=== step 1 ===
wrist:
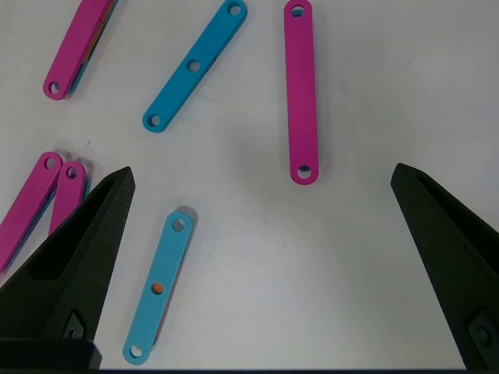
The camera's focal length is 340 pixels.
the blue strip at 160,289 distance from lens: 251 mm
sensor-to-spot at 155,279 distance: 246 mm
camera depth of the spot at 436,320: 242 mm
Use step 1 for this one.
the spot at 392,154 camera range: 248 mm
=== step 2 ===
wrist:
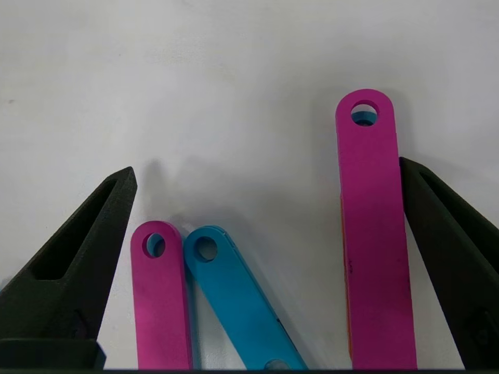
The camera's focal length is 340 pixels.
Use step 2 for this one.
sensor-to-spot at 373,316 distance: 104 mm
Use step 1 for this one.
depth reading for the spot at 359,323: 246 mm
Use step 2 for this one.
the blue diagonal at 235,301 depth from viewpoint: 115 mm
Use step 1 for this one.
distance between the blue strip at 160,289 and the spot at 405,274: 180 mm
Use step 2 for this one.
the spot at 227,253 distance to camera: 117 mm
